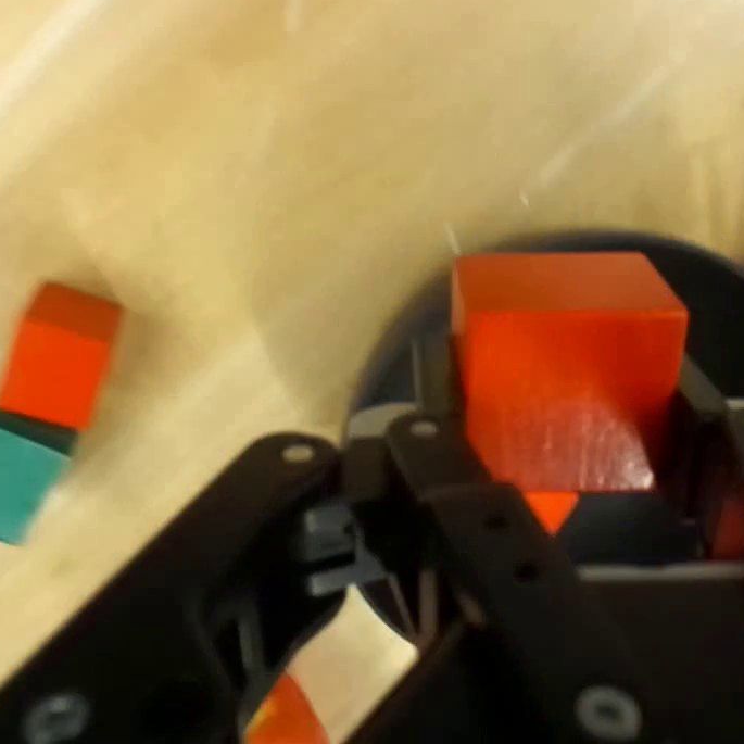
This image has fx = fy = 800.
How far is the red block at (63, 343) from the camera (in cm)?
25.9
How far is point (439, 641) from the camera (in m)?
0.085
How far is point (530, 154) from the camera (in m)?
0.283
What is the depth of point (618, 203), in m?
0.298
